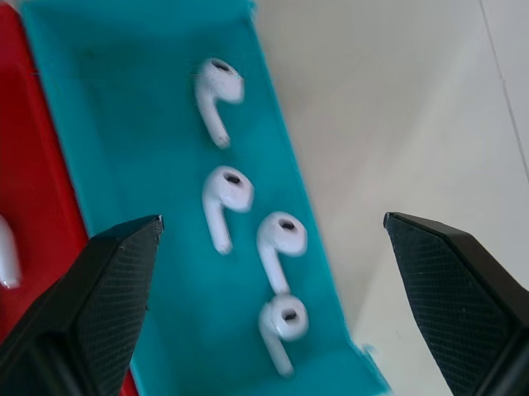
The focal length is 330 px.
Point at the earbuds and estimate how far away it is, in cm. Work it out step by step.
Position in the image: (227, 194)
Edges: (210, 231), (239, 171)
Span in the image = √((239 − 210)² + (231 − 171)²) = 67 px
Real span ≈ 3.0 cm
Distance from the camera = focal length × real span / span in the image = 330 × 3.0 / 67 = 14.8 cm
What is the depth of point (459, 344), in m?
0.07
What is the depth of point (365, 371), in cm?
14.8
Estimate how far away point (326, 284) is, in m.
0.16
